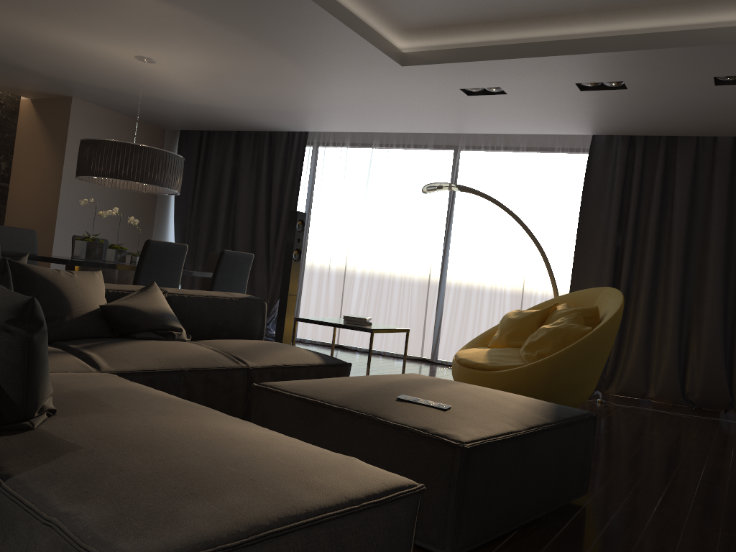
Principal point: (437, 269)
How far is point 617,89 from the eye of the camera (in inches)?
189

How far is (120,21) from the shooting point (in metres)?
4.56

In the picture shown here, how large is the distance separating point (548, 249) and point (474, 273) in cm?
85

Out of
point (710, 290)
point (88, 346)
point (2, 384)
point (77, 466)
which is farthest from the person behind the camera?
point (710, 290)

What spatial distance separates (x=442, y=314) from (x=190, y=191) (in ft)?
12.4

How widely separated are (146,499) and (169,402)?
79 centimetres

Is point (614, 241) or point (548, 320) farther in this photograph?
point (614, 241)

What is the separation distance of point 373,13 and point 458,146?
9.48 feet

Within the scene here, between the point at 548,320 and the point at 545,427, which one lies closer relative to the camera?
the point at 545,427

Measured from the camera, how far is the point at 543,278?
6757 mm

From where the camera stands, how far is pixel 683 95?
4783 millimetres

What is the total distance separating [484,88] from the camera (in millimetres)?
5220

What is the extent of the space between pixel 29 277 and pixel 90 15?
263 cm

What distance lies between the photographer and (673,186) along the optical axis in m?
6.07

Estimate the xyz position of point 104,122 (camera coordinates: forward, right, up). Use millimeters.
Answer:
(7374, -3881, 1716)

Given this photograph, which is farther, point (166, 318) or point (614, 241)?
point (614, 241)

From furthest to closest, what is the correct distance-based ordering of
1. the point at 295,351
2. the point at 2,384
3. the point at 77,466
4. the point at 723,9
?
1. the point at 723,9
2. the point at 295,351
3. the point at 2,384
4. the point at 77,466

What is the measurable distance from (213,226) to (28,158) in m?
2.14

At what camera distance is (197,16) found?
430 cm

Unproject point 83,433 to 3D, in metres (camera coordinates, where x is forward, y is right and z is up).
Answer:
(1.46, -0.82, -0.38)

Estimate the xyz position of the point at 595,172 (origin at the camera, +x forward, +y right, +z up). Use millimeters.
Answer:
(6285, 1571, 970)

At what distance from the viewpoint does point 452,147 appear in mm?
7217

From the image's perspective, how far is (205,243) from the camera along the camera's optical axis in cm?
806
